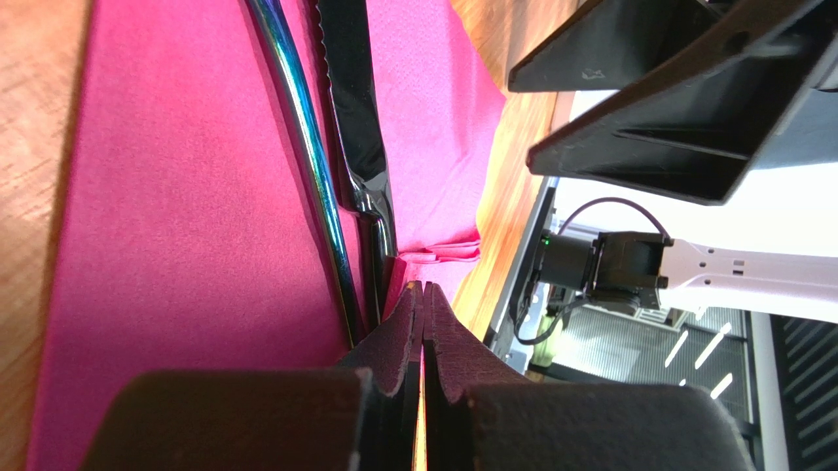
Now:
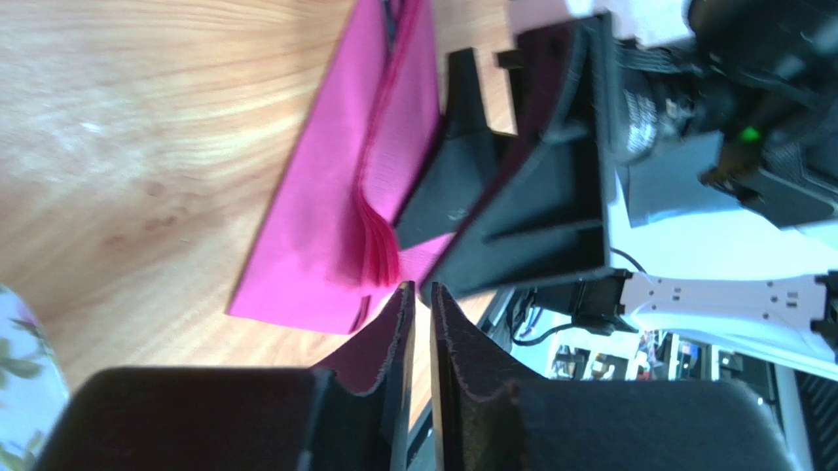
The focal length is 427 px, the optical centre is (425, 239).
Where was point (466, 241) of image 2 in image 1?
moved
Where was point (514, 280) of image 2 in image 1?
moved
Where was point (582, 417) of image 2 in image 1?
on the gripper
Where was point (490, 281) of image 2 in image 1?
moved
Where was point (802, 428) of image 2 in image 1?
hidden
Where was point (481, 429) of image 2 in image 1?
on the gripper
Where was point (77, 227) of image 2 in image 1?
out of view
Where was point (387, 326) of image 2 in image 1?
on the gripper
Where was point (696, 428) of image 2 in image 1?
on the gripper
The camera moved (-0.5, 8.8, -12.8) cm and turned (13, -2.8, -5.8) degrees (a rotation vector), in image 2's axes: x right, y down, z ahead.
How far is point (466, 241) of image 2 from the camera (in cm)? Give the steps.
Same point in image 1: it moved, so can't triangulate
Depth by eye ~ 17.4 cm
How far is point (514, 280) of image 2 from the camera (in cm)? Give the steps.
Same point in image 1: it moved, so can't triangulate
Depth by eye ~ 18.7 cm
